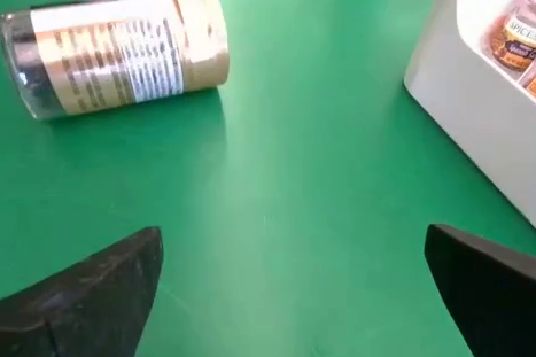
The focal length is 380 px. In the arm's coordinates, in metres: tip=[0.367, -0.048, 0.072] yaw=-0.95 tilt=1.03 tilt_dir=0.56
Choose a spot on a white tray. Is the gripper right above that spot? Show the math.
White tray: at (495, 138)
Where the gripper would land: (262, 326)
Offset right in the image ≈ 0.129 m
Offset up in the image ≈ 0.096 m
Image right, in the arm's axes = (cos(yaw), sin(yaw)) = (cos(-0.95), sin(-0.95)) = (0.582, -0.813)
Image up, in the arm's axes = (-sin(yaw), cos(yaw)) = (0.813, 0.582)
Move = offset right × image right + offset up × image up = 0.129 × (0.582, -0.813) + 0.096 × (0.813, 0.582) = (0.153, -0.049) m
Target = tip + move = (0.367, -0.048) + (0.153, -0.049) = (0.520, -0.097) m
Length of the move = √(0.153² + (-0.049)²) = 0.161 m
Lined up (within 0.02 m)? 0.161 ≥ 0.02, so no
